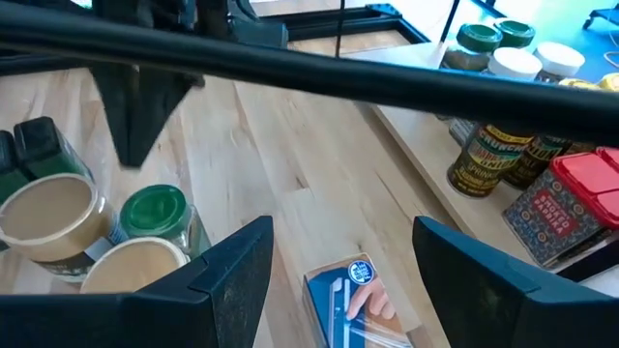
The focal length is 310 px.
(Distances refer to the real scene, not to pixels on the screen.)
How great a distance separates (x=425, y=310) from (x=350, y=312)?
103 millimetres

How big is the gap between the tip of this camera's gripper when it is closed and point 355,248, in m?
0.231

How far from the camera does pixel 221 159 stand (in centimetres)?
39.9

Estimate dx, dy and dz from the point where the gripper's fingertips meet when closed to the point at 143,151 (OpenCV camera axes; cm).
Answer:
(-11.8, -3.4, 8.5)

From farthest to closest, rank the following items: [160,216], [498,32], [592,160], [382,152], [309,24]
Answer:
[309,24] > [382,152] > [498,32] > [592,160] > [160,216]

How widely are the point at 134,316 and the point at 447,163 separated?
36.4cm

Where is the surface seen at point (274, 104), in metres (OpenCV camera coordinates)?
(-0.063, -0.108, 0.475)

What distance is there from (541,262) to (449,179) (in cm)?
11.2

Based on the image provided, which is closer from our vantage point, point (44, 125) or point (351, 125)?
point (44, 125)

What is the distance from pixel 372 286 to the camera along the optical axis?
24.5 cm

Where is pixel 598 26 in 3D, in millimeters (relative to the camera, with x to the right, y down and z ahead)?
(2329, -1234, 2573)

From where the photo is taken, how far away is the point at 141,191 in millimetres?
228

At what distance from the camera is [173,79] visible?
7.69 inches

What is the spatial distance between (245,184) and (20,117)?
1.085ft

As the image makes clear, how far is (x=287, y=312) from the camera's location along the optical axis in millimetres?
285

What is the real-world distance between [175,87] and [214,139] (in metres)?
0.218

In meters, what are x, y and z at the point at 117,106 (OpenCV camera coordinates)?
(-0.118, -0.041, 0.185)

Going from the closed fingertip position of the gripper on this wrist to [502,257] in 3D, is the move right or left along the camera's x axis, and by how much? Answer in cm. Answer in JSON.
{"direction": "right", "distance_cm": 3.3}

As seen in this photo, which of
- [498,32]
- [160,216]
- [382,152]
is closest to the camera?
[160,216]

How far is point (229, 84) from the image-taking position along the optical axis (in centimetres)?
50.1

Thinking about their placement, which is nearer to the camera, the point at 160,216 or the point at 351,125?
the point at 160,216

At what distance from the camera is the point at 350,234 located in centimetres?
34.1

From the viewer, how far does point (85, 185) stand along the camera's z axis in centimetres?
22.7

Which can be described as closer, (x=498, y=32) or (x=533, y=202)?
(x=533, y=202)

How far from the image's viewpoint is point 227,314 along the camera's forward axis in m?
0.066

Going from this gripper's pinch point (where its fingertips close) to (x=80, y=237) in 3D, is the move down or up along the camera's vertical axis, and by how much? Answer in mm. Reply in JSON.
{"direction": "down", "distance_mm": 24}

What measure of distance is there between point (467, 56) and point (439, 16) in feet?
1.375
